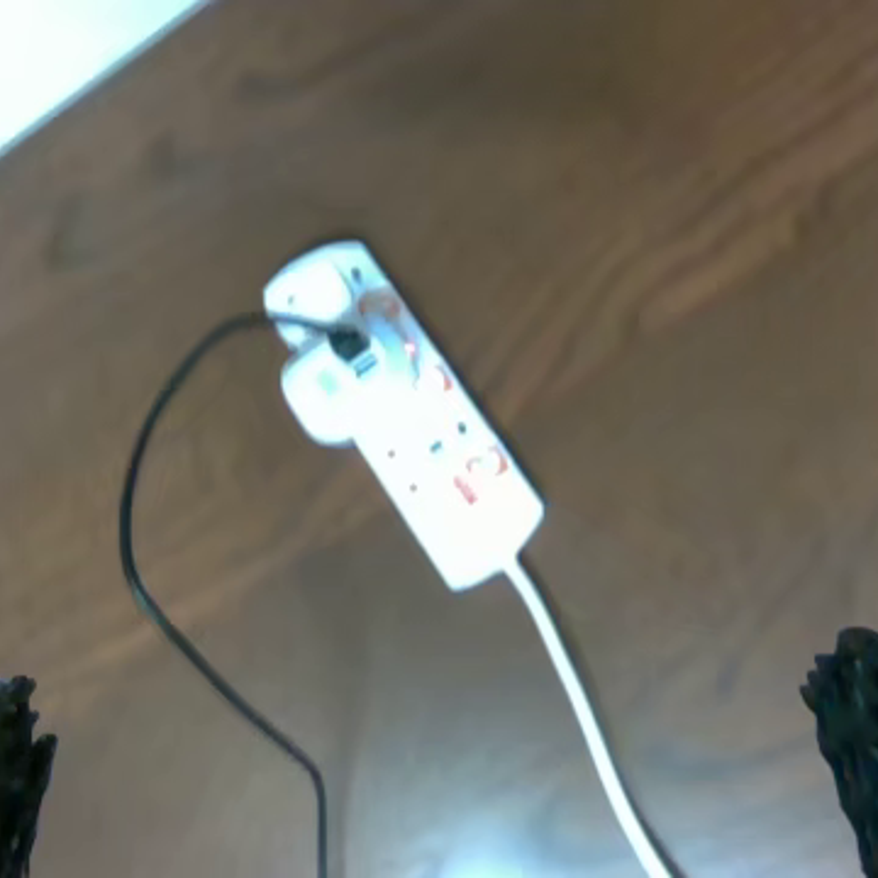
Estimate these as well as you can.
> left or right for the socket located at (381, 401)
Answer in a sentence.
Aligning the TCP with the socket located at (381, 401) requires a shift to the left.
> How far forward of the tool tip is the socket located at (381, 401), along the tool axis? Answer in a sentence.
Only counting the approach direction, the socket located at (381, 401) is forward of the fingertip plane by 31.0 cm.
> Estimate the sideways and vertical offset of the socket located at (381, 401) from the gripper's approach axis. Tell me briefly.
It's 1.0 cm left and 8.4 cm down.
